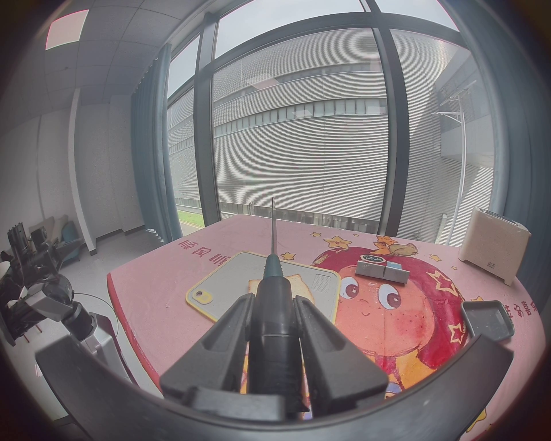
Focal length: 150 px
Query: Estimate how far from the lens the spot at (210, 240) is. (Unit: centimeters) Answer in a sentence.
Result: Judging by eye, the spot at (210, 240) is 47 cm from the camera.
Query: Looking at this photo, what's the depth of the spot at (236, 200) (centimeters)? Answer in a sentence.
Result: The spot at (236, 200) has a depth from the camera of 133 cm.
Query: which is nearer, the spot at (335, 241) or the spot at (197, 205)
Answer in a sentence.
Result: Comparing the spot at (335, 241) and the spot at (197, 205), the smaller distance from the camera belongs to the spot at (335, 241).
